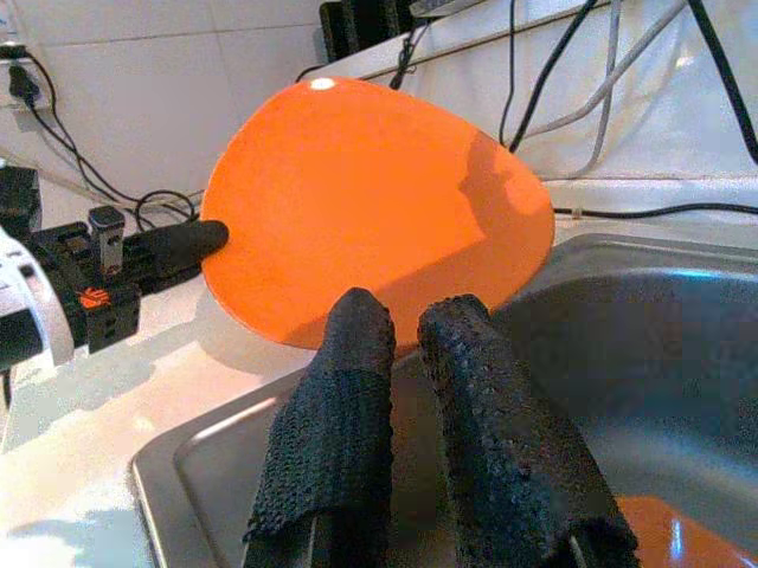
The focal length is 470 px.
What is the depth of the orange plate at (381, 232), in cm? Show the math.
Real size ≈ 22.2 cm
Endpoints: (216, 169), (520, 286)
Size in pixels = √((520 - 216)² + (286 - 169)²) = 326 px
Distance from the camera = focal length × real size / size in pixels = 470 × 22.2 / 326 = 32.0 cm
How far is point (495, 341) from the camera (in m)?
0.078
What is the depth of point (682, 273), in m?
0.345
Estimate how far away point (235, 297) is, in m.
0.280
